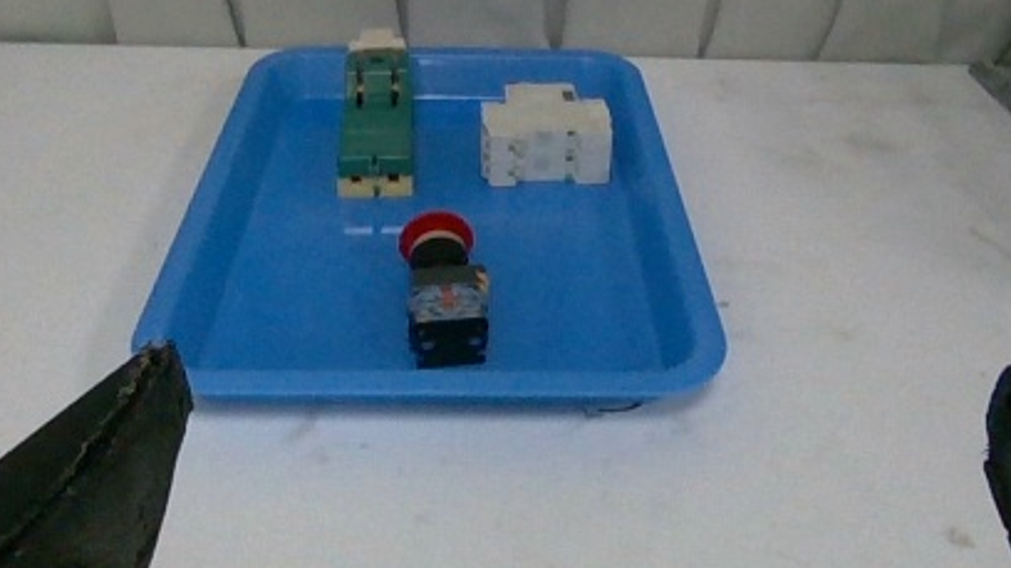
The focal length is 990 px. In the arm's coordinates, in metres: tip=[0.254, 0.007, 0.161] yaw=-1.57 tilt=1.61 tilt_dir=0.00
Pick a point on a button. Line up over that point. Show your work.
Button: at (447, 293)
Going straight down, the gripper lands: below the picture
Offset right in the picture ≈ -0.019 m
Offset up in the picture ≈ 0.300 m
Picture right, in the arm's axes = (cos(yaw), sin(yaw)) = (cos(-1.57), sin(-1.57)) = (0.001, -1.000)
Picture up, in the arm's axes = (-sin(yaw), cos(yaw)) = (1.000, 0.001)
Move = offset right × picture right + offset up × picture up = -0.019 × (0.001, -1.000) + 0.300 × (1.000, 0.001) = (0.300, 0.019) m
New position = tip + move = (0.254, 0.007) + (0.300, 0.019) = (0.554, 0.026) m
Length of the move = √(0.300² + 0.019²) = 0.301 m
Lined up already (within 0.02 m)? 0.301 ≥ 0.02, so no
